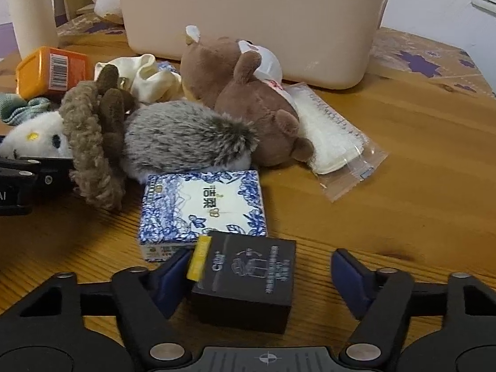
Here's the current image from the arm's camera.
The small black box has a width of 1.4 inches.
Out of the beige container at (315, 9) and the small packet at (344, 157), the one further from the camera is the beige container.
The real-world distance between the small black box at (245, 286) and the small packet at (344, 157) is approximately 4.7 inches.
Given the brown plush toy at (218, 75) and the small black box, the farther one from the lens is the brown plush toy.
